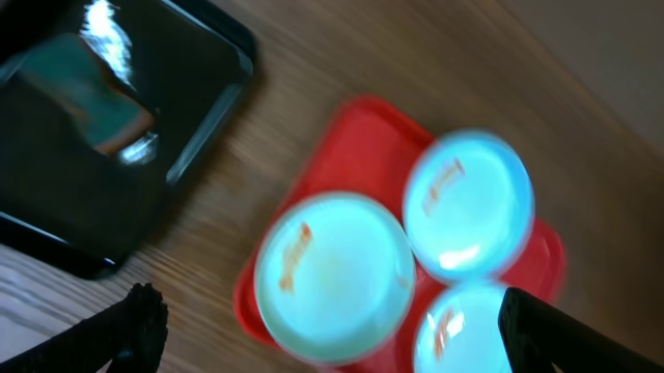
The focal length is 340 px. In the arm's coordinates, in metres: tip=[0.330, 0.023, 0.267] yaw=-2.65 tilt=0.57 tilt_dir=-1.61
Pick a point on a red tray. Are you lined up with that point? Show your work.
Red tray: pixel (375, 143)
Spot straight below the gripper: (250, 224)
Offset right in the picture ≈ 0.144 m
Offset up in the picture ≈ 0.095 m
Picture right, in the arm's axes = (cos(yaw), sin(yaw)) = (cos(-2.65), sin(-2.65)) = (-0.882, -0.472)
Picture up, in the arm's axes = (-sin(yaw), cos(yaw)) = (0.472, -0.882)
Move = offset right × picture right + offset up × picture up = 0.144 × (-0.882, -0.472) + 0.095 × (0.472, -0.882) = (-0.082, -0.152) m
Goal = tip + move = (0.330, 0.023) + (-0.082, -0.152) = (0.248, -0.129) m
Length of the move = √((-0.082)² + (-0.152)²) = 0.173 m
Lined up (within 0.02 m)? 0.173 ≥ 0.02, so no
